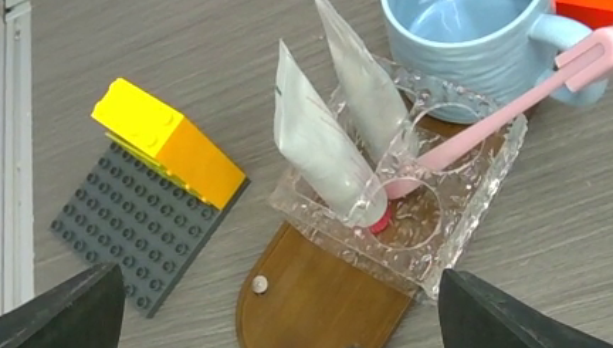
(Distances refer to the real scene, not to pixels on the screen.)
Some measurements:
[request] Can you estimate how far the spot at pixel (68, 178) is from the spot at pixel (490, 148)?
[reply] Approximately 36.4 centimetres.
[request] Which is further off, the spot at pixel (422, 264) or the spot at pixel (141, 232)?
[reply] The spot at pixel (141, 232).
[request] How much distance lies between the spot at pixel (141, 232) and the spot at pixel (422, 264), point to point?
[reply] Approximately 25.3 centimetres.
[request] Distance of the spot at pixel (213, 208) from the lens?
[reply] Approximately 45.4 centimetres.
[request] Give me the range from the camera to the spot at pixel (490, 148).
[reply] Approximately 31.8 centimetres.
